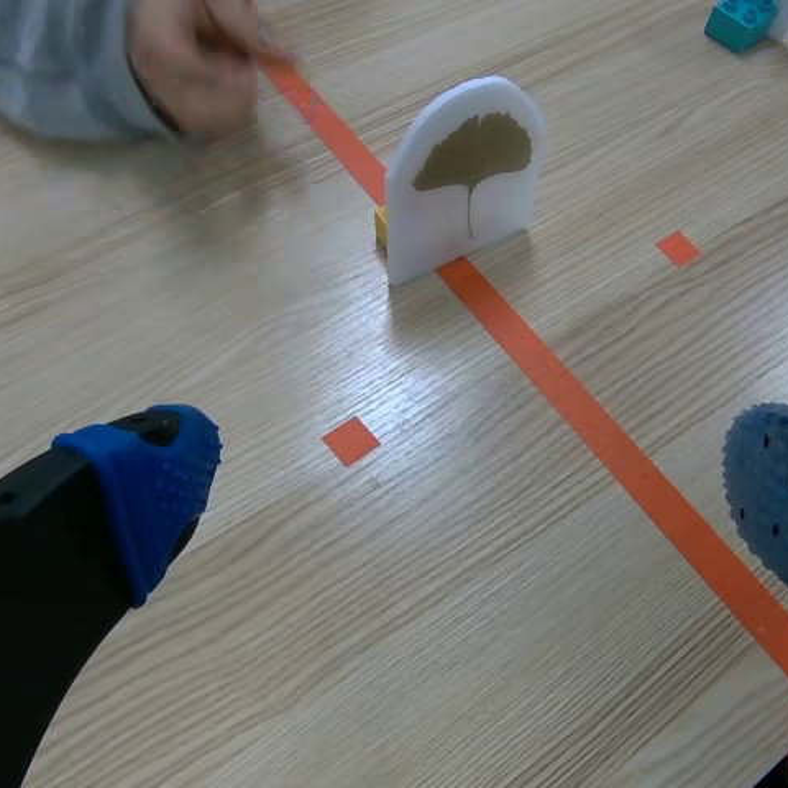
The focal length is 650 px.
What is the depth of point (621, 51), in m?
0.42
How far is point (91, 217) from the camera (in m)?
0.36
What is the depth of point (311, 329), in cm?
33.0
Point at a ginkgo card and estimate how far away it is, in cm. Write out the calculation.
Pixel: (465, 173)
Opposite edges: (386, 205), (544, 133)
Span in the image = sqrt((544 - 386)^2 + (205 - 133)^2) = 174 px
Actual span: about 8.3 cm
Depth = focal length * actual span / span in the image = 650 * 8.3 / 174 = 31.0 cm
